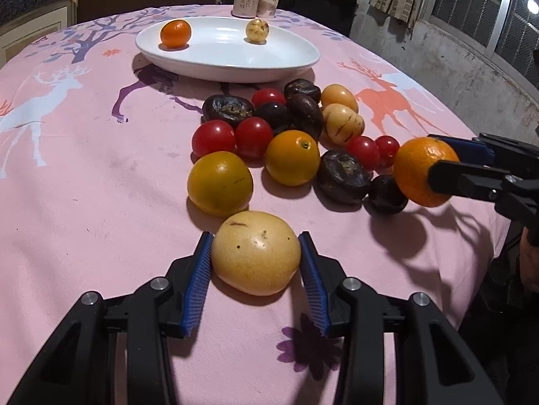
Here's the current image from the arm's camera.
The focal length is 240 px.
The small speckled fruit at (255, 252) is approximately 1.6 inches in width.
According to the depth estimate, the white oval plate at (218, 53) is 12.0 inches from the camera.
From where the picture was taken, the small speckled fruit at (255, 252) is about 3.9 inches away.
